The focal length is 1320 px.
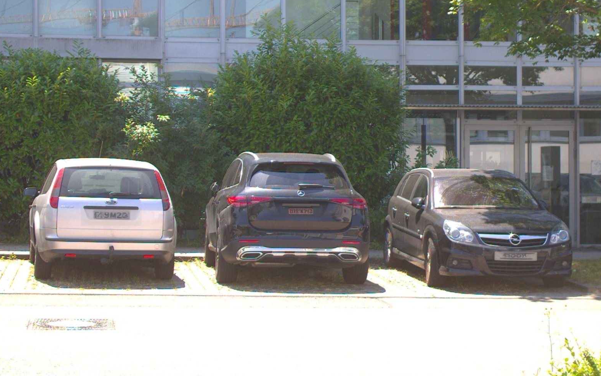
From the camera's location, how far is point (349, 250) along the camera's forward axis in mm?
15715

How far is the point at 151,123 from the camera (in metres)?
22.4

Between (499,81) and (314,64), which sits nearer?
(314,64)

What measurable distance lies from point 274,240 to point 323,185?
34.5 inches

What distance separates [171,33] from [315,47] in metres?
4.23

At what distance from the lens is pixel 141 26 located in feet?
84.4

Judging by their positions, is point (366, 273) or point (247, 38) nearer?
point (366, 273)

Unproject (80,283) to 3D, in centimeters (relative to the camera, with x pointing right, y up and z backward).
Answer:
(-263, -113, -1576)

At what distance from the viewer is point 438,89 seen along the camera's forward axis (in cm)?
2641

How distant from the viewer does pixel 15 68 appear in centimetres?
2169

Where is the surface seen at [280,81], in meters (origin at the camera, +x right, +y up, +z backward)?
(-0.33, 1.78, -22.17)

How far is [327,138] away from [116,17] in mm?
6119

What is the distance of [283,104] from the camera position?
21832 mm

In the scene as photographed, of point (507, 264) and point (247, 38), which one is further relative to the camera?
point (247, 38)

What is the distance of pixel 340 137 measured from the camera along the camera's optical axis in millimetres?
21954

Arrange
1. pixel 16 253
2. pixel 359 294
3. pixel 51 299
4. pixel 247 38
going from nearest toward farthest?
pixel 51 299 < pixel 359 294 < pixel 16 253 < pixel 247 38

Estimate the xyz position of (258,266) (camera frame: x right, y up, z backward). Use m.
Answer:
(-0.51, -0.95, -16.07)

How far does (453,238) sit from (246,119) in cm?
703

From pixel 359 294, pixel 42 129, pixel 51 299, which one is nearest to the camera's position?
pixel 51 299

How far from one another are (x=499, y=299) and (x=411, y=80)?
11.5 m

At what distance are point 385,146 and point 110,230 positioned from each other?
780 cm

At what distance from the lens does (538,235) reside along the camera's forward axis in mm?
15896

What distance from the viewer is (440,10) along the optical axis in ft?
102
